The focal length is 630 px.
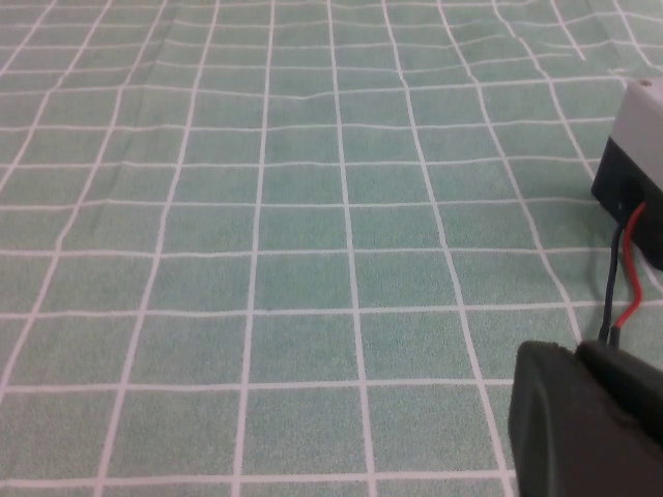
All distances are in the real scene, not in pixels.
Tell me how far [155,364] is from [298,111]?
8.45 inches

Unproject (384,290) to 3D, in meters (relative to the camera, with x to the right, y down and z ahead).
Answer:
(0.029, 0.016, 0.297)

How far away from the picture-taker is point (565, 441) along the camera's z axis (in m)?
0.082

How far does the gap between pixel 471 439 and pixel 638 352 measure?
0.285 ft

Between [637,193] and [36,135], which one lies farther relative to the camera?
[36,135]

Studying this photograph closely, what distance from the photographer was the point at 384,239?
0.323 metres

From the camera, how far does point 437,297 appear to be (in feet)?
0.961

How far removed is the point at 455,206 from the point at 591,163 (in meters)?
0.094

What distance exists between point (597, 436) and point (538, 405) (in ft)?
0.051

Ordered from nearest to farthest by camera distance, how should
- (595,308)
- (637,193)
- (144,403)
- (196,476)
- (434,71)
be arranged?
(196,476) → (144,403) → (595,308) → (637,193) → (434,71)

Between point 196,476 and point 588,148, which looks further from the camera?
point 588,148

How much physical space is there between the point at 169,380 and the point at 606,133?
0.993 feet

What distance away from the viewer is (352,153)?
0.381 metres

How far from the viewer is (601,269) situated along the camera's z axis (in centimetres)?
30.6

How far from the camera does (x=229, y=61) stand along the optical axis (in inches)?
18.49

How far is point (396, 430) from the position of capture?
243mm

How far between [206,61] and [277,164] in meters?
0.146

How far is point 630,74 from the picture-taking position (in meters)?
0.454

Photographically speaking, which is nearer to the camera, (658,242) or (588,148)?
(658,242)

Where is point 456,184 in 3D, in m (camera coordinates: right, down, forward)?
(0.075, -0.041, 0.357)

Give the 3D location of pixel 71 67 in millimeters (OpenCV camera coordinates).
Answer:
(-185, -139, 464)

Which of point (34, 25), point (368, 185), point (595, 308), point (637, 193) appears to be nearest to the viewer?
point (595, 308)

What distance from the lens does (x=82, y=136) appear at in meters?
0.395
